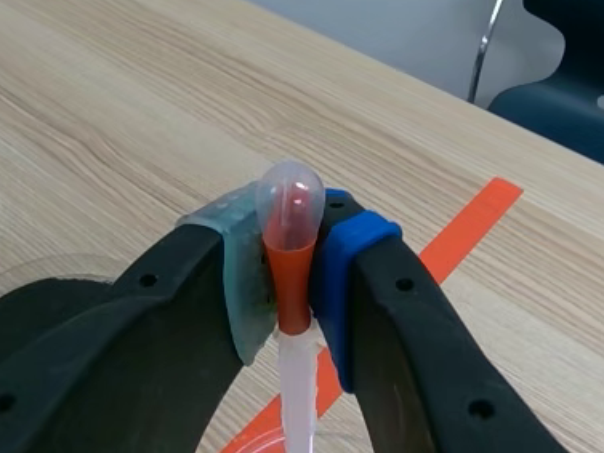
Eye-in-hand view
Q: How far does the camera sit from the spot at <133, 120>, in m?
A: The estimated depth of the spot at <133, 120> from the camera is 0.405 m.
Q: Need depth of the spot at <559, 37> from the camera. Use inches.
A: The camera sees the spot at <559, 37> at a depth of 39.5 in.
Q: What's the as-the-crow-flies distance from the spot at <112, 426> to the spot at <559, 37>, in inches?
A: The estimated distance from the spot at <559, 37> to the spot at <112, 426> is 42.8 in.
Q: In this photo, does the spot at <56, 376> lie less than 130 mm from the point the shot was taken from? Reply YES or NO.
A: YES
